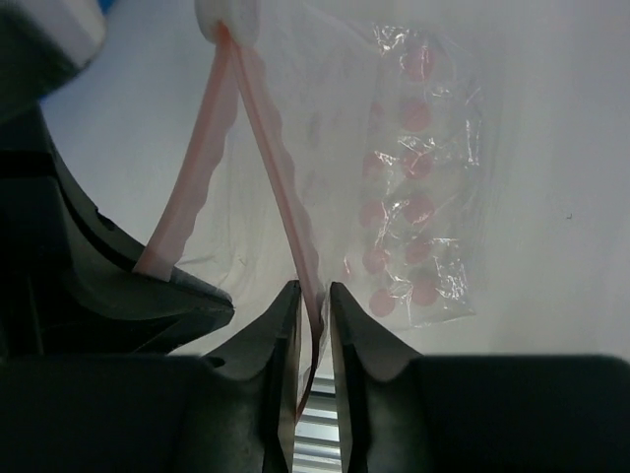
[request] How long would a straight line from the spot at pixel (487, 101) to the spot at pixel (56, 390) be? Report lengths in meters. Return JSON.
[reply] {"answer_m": 0.36}
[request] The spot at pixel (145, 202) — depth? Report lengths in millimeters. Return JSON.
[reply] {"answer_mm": 380}
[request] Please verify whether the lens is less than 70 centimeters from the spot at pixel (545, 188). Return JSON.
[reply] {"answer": true}
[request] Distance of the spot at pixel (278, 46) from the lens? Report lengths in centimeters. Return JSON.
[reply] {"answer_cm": 33}
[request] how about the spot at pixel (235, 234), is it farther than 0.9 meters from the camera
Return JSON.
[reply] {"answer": false}
